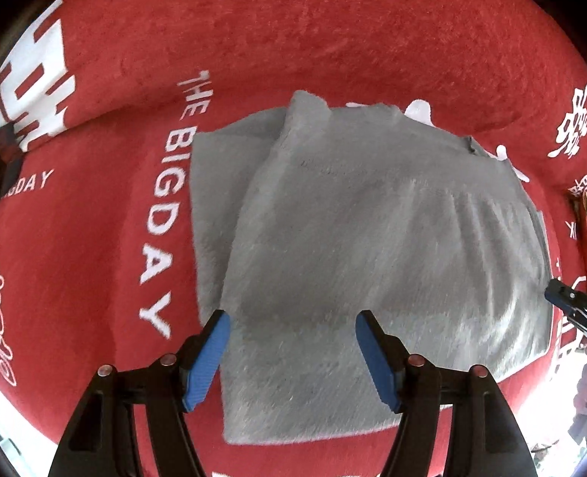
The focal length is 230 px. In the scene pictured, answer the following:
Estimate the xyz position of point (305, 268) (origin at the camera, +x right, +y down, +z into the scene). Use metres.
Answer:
(0.007, 0.019, 0.143)

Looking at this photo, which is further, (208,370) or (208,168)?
(208,168)

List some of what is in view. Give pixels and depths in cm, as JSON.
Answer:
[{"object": "small grey fleece garment", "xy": [358, 237], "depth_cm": 14.9}]

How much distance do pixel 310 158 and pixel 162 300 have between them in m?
0.16

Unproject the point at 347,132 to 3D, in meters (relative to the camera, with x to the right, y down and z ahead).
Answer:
(0.048, -0.095, 0.186)

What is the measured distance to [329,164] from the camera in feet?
0.56

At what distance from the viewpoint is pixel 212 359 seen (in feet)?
0.29

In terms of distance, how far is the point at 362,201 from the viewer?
159 mm

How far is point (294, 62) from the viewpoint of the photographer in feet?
0.59

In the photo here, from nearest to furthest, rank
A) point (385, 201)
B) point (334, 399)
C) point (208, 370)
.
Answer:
point (208, 370) < point (334, 399) < point (385, 201)

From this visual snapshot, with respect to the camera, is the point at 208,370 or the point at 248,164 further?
the point at 248,164

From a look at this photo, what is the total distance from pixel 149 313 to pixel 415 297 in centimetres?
19.5

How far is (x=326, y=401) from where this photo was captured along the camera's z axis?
0.390 ft

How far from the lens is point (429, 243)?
150 millimetres

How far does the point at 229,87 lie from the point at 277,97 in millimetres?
54

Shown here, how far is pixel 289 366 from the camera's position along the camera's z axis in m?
0.13

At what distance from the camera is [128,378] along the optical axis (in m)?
0.06

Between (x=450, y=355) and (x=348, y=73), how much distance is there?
0.27m
